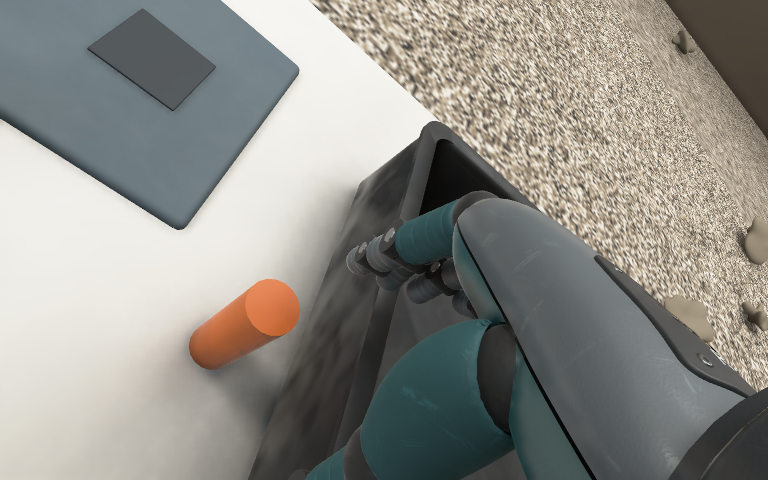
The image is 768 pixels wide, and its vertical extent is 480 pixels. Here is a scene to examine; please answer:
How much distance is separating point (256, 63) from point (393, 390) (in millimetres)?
344

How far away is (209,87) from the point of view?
1.128 feet

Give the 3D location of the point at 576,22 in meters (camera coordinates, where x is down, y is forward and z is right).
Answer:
(-0.489, 1.062, 0.432)

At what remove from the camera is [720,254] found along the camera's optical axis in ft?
3.428

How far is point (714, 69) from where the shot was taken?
220.4 centimetres

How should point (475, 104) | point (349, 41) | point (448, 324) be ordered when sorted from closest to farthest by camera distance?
point (448, 324) < point (349, 41) < point (475, 104)

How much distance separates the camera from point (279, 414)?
26.5 centimetres

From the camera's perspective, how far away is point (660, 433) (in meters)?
0.068

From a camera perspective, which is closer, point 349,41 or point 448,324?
point 448,324

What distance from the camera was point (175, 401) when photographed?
25.5 cm

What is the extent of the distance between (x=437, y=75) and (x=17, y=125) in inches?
17.36

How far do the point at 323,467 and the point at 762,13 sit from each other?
2703 mm

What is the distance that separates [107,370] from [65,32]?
0.686 feet

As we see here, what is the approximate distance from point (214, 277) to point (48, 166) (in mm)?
108

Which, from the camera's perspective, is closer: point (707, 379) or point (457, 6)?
point (707, 379)

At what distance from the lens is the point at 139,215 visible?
0.926ft

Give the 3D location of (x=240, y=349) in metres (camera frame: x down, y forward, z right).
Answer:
(0.055, 0.237, -0.072)

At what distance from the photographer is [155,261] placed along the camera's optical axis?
0.277m

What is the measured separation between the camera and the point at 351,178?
40.7cm

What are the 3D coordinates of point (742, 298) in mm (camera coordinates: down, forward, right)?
(126, 1016, 771)

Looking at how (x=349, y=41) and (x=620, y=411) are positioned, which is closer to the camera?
(x=620, y=411)

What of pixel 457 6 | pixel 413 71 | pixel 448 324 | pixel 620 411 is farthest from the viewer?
pixel 457 6

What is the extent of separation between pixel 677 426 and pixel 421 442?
5.0 cm
